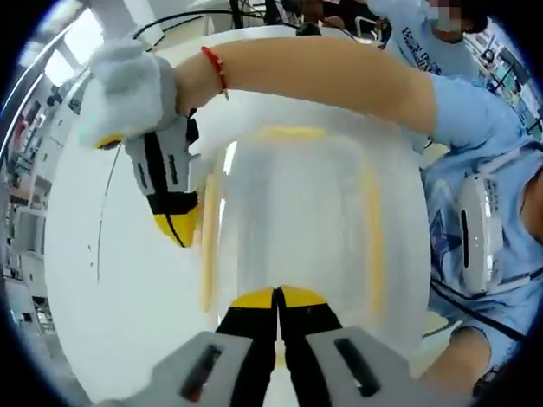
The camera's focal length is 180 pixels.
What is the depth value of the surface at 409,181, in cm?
About 21.3 centimeters from the camera.

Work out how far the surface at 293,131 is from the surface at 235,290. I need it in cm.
~22.5 centimeters

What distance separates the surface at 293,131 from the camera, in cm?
Roughly 24.6 centimeters from the viewpoint.

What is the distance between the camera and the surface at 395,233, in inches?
Depth: 7.8 inches.

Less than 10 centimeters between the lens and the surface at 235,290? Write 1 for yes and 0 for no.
0

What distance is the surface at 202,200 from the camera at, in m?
Around 0.231 meters.

